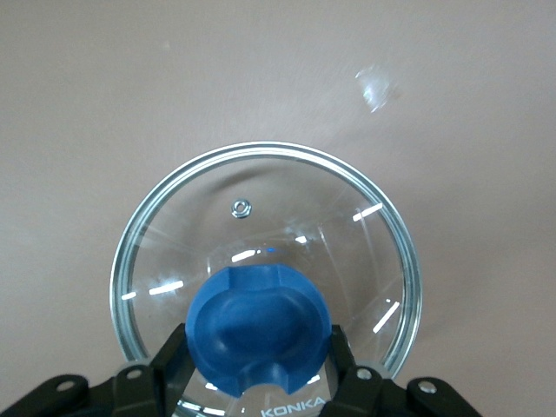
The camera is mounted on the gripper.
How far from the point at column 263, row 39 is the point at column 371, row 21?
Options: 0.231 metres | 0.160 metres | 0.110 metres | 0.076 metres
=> 0.076 metres
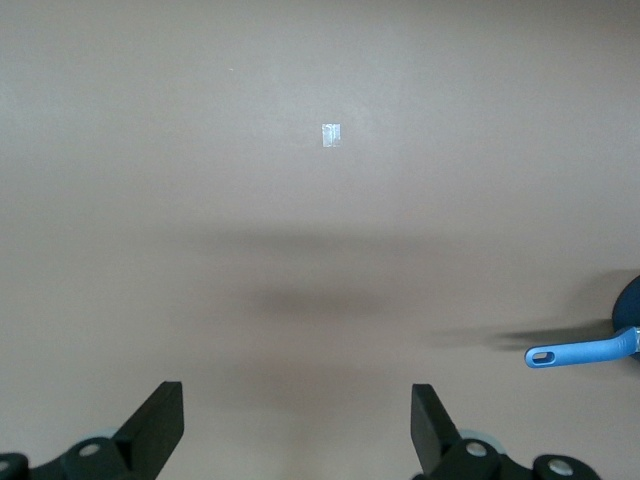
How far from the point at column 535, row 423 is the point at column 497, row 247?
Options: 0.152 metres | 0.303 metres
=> 0.303 metres
